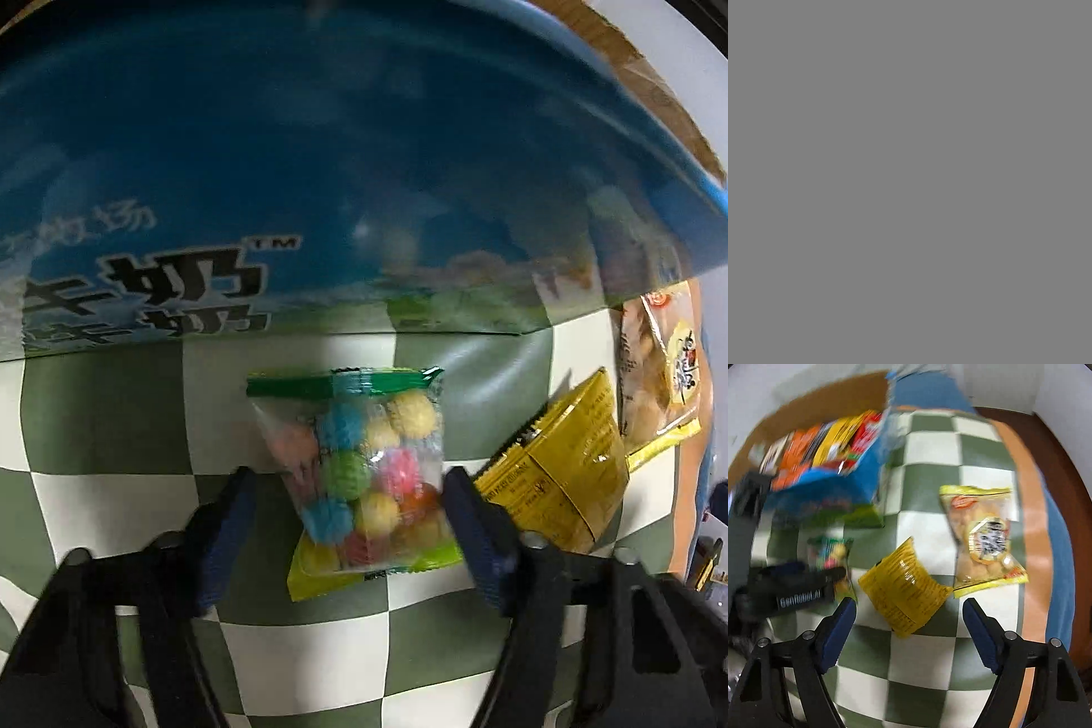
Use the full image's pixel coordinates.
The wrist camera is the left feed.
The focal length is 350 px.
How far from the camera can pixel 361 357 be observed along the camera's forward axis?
0.432ft

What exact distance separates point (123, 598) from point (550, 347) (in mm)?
195

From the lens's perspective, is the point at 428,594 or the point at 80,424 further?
the point at 428,594

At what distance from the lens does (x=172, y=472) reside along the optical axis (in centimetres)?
11.3

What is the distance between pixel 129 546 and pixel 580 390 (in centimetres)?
22.4

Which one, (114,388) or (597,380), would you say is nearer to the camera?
(114,388)

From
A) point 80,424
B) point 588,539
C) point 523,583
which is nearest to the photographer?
point 523,583

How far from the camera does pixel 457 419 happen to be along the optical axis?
14.3 cm

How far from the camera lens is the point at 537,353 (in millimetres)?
154

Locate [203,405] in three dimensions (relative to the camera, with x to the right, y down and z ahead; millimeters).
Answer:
(-60, 15, 117)

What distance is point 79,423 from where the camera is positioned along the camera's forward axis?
0.102 meters

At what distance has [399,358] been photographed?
5.36 inches

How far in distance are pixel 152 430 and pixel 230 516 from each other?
0.056 m

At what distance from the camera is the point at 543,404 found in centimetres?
15.4

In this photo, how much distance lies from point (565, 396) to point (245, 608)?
0.186 m

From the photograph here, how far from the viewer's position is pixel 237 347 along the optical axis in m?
0.122

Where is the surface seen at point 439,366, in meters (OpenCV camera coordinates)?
(0.031, 0.001, 0.141)
